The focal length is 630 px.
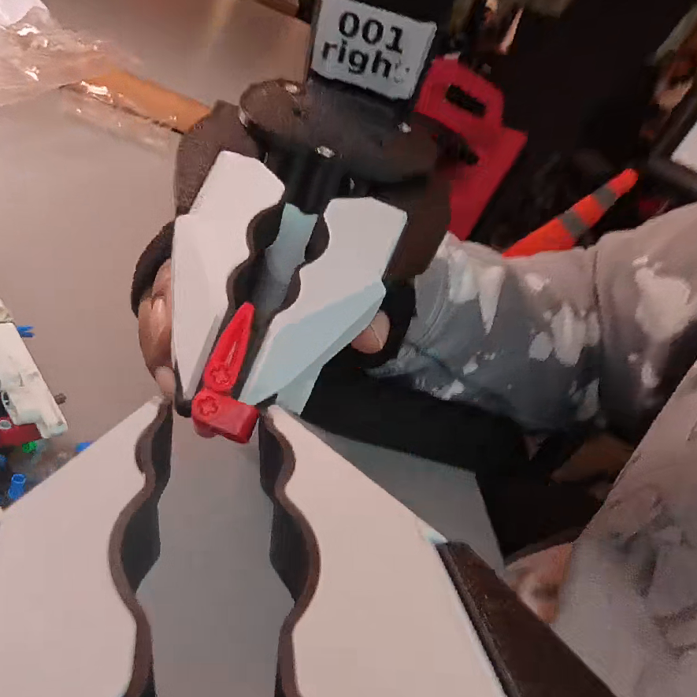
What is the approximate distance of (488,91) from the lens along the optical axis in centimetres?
123.1

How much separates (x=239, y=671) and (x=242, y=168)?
0.171 metres

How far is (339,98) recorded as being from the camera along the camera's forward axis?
26.3cm

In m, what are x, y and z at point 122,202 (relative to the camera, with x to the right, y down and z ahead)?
(-0.176, -0.108, 0.488)

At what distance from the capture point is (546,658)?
0.253ft

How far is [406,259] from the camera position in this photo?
20.8 centimetres

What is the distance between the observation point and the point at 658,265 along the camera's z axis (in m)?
0.399

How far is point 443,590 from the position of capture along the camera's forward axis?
0.281 ft

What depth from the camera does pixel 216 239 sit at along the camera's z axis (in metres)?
0.188

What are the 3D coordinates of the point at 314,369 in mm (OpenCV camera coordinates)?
(-11, 7, 177)

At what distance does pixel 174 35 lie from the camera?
0.946 metres

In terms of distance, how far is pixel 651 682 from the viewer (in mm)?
235

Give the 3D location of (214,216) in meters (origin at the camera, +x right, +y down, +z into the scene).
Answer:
(-0.042, -0.037, 0.195)
